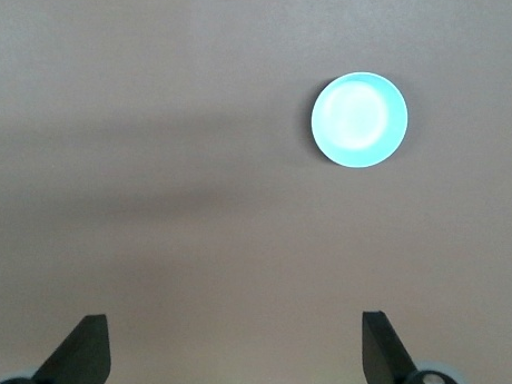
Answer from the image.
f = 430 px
Across, is the blue bowl bigger than 30 centimeters? True or false?
Answer: False
